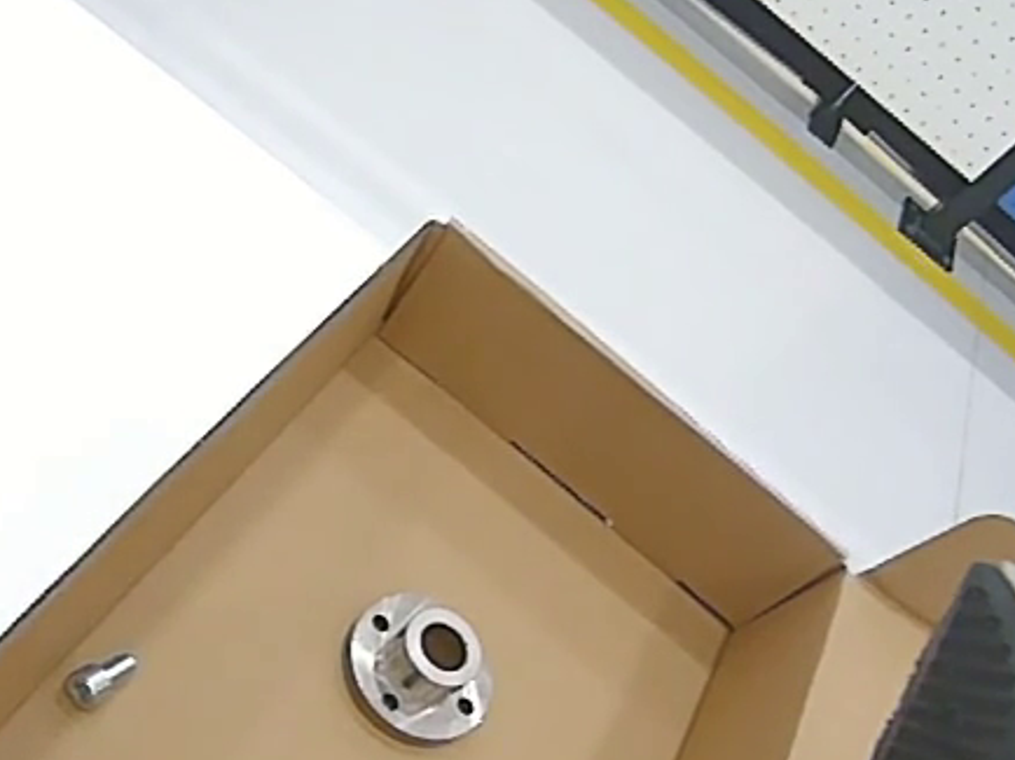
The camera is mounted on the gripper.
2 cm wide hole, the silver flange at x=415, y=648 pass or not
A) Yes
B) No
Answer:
B
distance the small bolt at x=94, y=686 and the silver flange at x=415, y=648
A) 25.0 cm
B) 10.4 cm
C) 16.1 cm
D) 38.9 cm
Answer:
B
